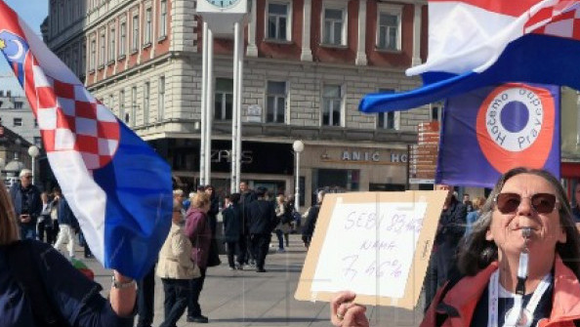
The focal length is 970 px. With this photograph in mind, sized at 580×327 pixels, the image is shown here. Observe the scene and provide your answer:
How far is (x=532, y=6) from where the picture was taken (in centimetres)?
415

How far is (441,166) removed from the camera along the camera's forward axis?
15.3 ft

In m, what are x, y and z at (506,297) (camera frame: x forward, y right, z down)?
(2.76, 0.62, 0.38)

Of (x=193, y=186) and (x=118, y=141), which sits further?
(x=193, y=186)

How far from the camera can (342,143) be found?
44.0 m

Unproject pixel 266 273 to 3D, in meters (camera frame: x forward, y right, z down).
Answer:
(20.71, -0.51, 2.36)

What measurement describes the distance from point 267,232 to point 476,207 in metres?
7.87

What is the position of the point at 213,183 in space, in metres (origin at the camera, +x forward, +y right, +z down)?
(43.48, -3.41, 0.88)

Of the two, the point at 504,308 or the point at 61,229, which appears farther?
the point at 61,229

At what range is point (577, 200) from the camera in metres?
10.1

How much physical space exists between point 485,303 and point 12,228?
155 centimetres

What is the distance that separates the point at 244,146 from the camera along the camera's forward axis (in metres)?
43.3

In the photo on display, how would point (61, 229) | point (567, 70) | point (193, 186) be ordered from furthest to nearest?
point (193, 186) > point (61, 229) > point (567, 70)

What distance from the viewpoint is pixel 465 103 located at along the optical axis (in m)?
4.54

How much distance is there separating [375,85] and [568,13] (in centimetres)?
4155

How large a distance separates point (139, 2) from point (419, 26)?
13.4 m

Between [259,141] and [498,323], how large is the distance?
4064cm

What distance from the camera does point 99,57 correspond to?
5296cm

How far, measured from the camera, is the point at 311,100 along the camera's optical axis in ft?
146

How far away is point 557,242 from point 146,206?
1.44m

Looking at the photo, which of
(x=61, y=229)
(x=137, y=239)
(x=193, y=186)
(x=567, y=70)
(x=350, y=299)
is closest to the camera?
(x=350, y=299)

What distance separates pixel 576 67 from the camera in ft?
13.0
